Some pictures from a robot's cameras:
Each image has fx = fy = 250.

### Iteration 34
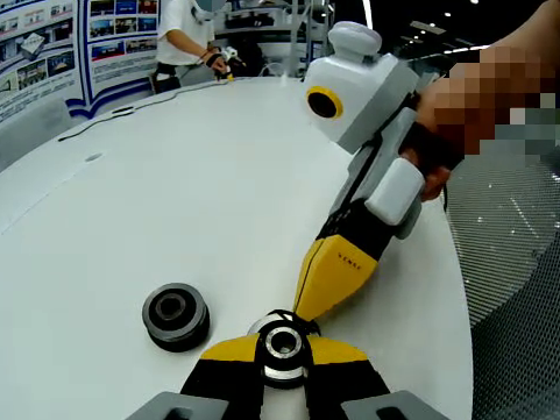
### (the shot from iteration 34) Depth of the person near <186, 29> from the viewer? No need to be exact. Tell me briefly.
Close to 110 centimeters.


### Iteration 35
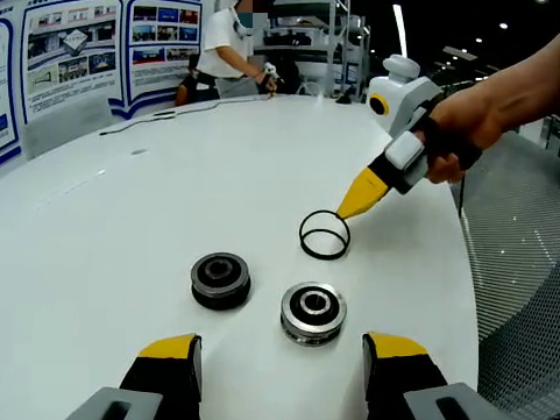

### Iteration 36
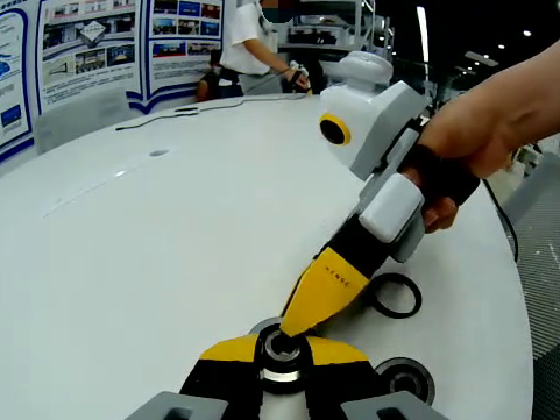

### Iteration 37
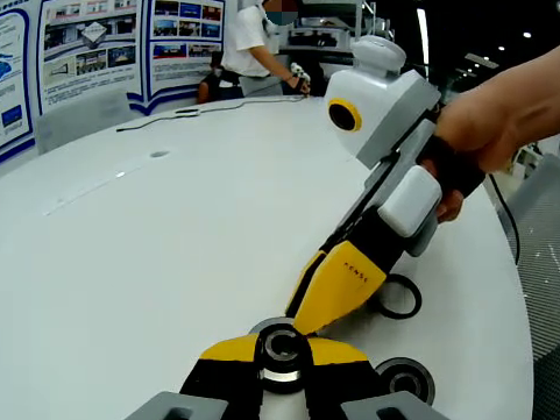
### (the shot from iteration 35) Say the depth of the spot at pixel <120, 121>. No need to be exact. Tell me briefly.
Roughly 186 centimeters.

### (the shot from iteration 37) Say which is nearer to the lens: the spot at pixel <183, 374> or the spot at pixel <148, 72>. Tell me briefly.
The spot at pixel <183, 374> is closer to the camera.

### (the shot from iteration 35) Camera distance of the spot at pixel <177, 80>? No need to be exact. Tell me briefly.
I'd say 224 centimeters.

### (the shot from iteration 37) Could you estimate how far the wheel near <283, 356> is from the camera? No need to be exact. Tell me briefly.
Roughly 11 centimeters from the viewpoint.

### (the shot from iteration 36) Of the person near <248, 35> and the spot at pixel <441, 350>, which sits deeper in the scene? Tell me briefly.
That would be the person near <248, 35>.

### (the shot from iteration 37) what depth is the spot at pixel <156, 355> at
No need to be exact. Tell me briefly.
The depth is 12 centimeters.

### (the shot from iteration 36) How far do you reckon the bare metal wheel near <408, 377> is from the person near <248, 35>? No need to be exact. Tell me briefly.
Best guess: 150 centimeters.

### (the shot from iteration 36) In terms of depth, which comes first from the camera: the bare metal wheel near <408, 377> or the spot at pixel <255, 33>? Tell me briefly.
The bare metal wheel near <408, 377> is closer to the camera.

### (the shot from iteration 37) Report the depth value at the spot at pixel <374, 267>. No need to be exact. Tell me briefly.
About 12 centimeters.

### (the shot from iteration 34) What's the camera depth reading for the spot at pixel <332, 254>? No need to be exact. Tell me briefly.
The depth is 12 centimeters.

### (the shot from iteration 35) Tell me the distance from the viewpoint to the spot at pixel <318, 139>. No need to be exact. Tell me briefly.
Close to 55 centimeters.

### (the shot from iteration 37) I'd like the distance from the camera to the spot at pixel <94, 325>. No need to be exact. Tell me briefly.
Looks like 13 centimeters.

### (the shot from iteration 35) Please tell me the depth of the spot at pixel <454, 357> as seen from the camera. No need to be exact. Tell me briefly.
I'd estimate 12 centimeters.

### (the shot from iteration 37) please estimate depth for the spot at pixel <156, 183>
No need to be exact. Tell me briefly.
The depth is 32 centimeters.

